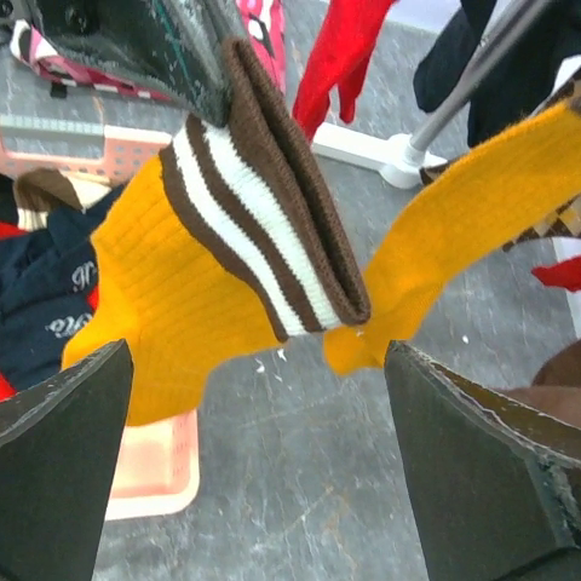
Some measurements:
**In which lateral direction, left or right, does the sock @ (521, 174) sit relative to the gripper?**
For the sock @ (521, 174), it's right.

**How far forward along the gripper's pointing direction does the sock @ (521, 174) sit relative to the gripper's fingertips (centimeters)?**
Around 6.7 cm to go.

